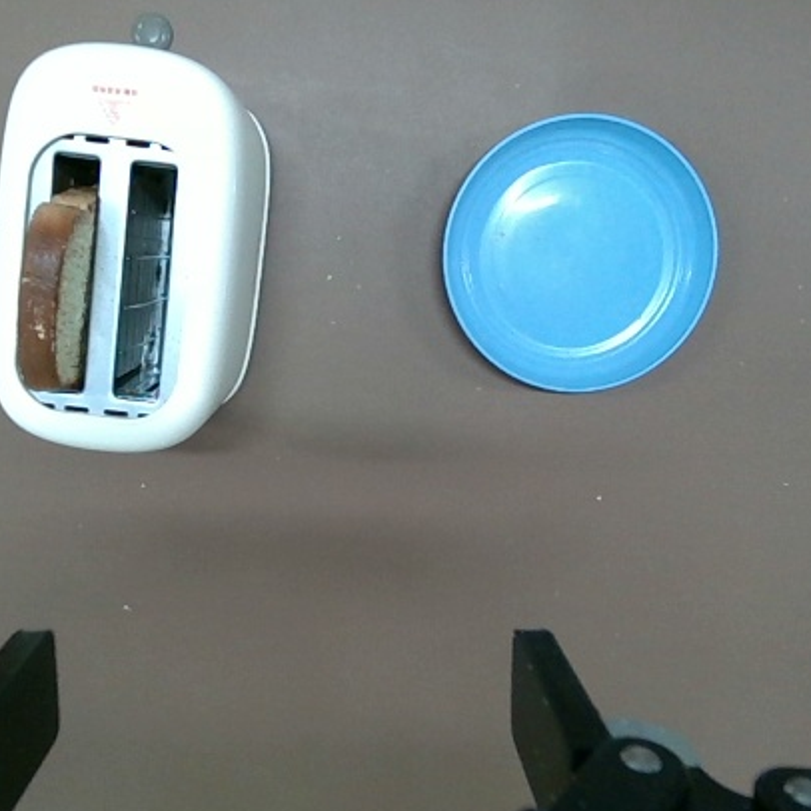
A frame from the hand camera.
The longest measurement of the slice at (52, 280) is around 10 centimeters.
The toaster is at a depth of 40 centimeters.
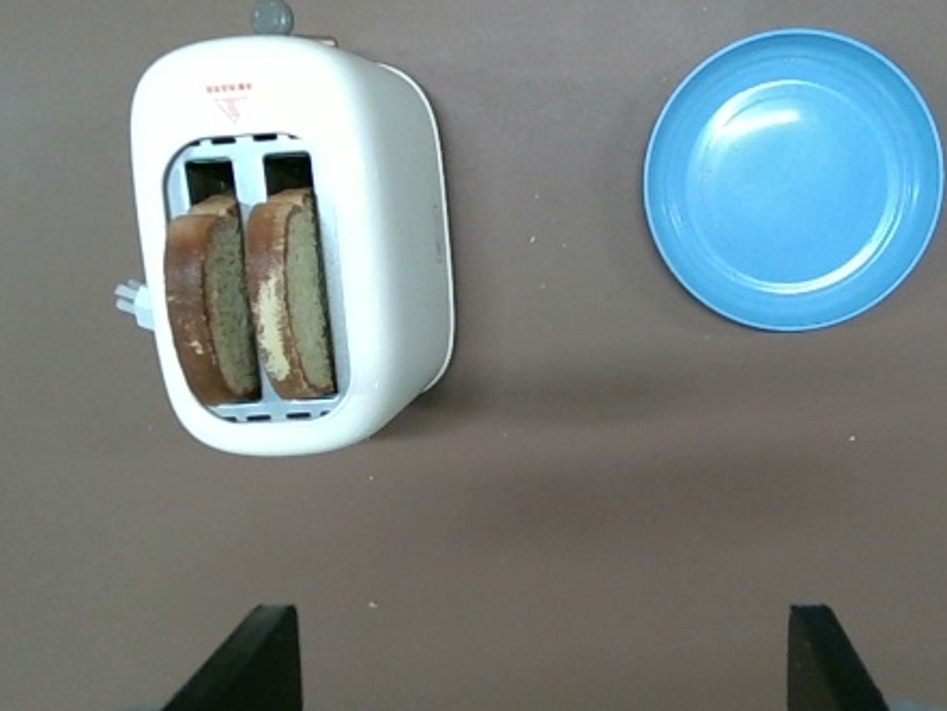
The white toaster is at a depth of 41 centimeters.
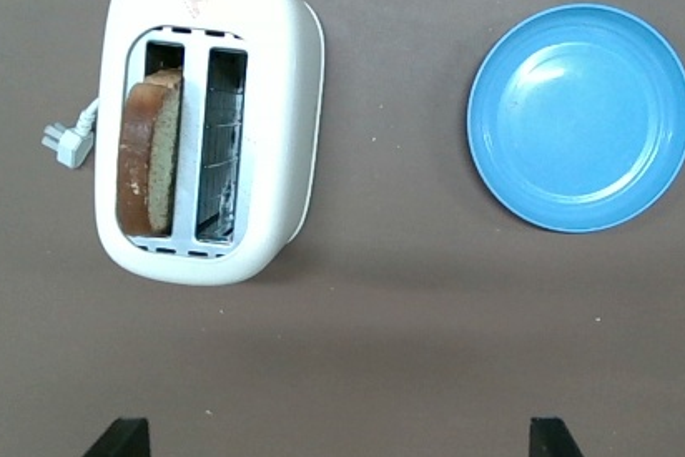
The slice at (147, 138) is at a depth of 38 centimeters.
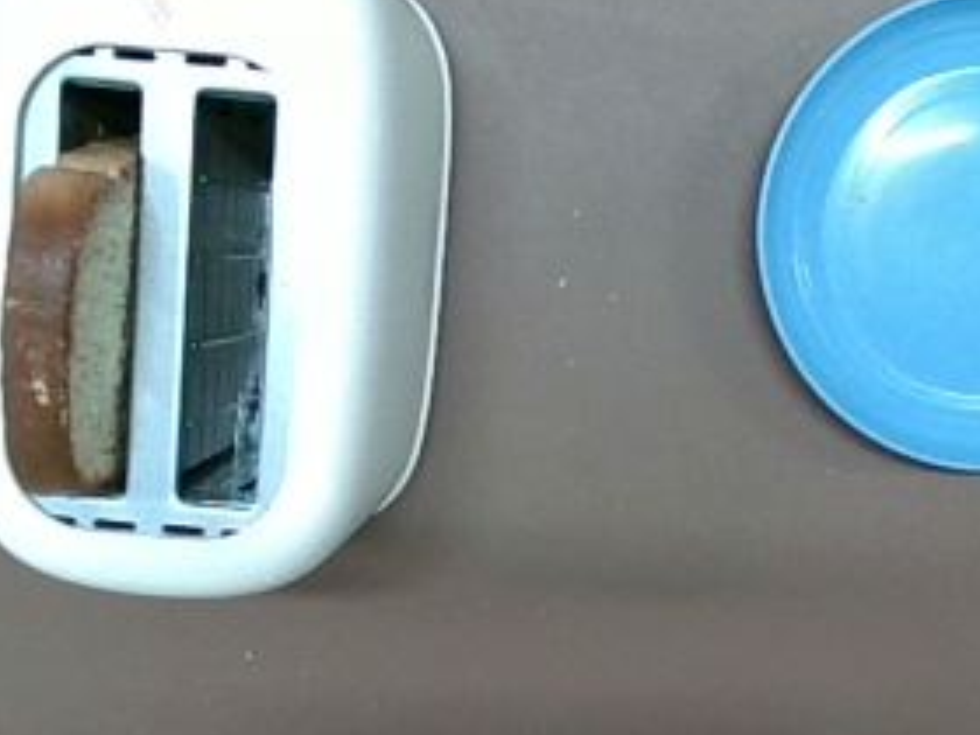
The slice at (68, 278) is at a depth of 37 centimeters.
